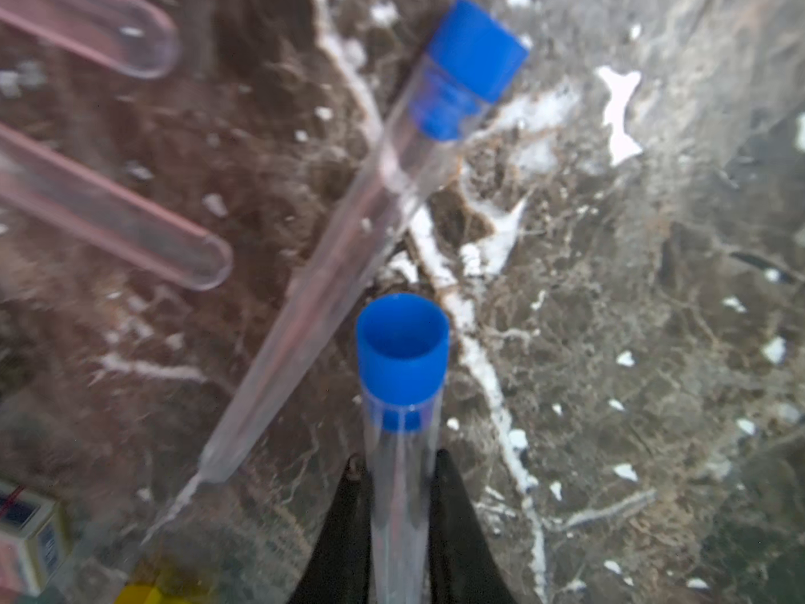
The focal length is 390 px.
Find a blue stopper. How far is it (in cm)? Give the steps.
Position in the image: (476, 52)
Edge pixels: (426, 52), (496, 101)
Size in pixels = √((496 - 426)² + (101 - 52)²) = 85 px
True size ≈ 1.6 cm
Distance from the camera = focal length · true size / size in pixels = 390 · 1.6 / 85 = 7.3 cm
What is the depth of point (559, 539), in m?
0.144
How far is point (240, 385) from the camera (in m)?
0.130
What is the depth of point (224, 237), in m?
0.103
